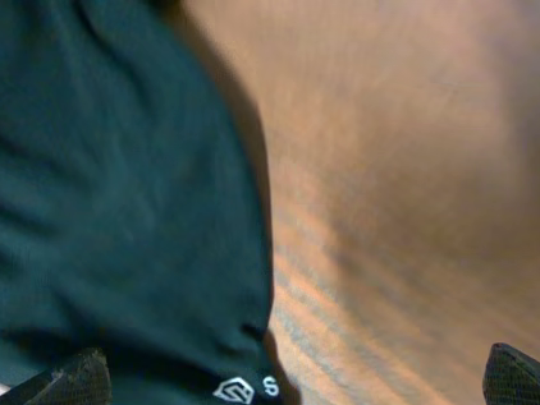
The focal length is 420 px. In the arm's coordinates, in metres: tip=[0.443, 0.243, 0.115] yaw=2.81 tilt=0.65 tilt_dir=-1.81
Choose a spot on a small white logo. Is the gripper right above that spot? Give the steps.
Small white logo: pixel (236, 391)
Spot straight below the gripper: (310, 346)
Error right in the picture ≈ -0.036 m
Error up in the picture ≈ -0.022 m
Picture right, in the arm's axes = (cos(yaw), sin(yaw)) = (cos(2.81), sin(2.81)) = (-0.946, 0.326)
Picture up, in the arm's axes = (-sin(yaw), cos(yaw)) = (-0.326, -0.946)
Move = error right · picture right + error up · picture up = -0.036 · (-0.946, 0.326) + (-0.022) · (-0.326, -0.946) = (0.041, 0.009) m
Target = tip + move = (0.443, 0.243) + (0.041, 0.009) = (0.484, 0.252) m
Length of the move = √(0.041² + 0.009²) = 0.042 m
Lined up (within 0.02 m)? 0.042 ≥ 0.02, so no
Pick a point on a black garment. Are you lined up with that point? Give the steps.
Black garment: pixel (76, 231)
Spot straight below the gripper: (310, 346)
Error right in the picture ≈ -0.127 m
Error up in the picture ≈ 0.060 m
Picture right, in the arm's axes = (cos(yaw), sin(yaw)) = (cos(2.81), sin(2.81)) = (-0.946, 0.326)
Picture up, in the arm's axes = (-sin(yaw), cos(yaw)) = (-0.326, -0.946)
Move = error right · picture right + error up · picture up = -0.127 · (-0.946, 0.326) + 0.060 · (-0.326, -0.946) = (0.101, -0.098) m
Target = tip + move = (0.443, 0.243) + (0.101, -0.098) = (0.544, 0.145) m
Length of the move = √(0.101² + (-0.098)²) = 0.141 m
Lined up (within 0.02 m)? 0.141 ≥ 0.02, so no
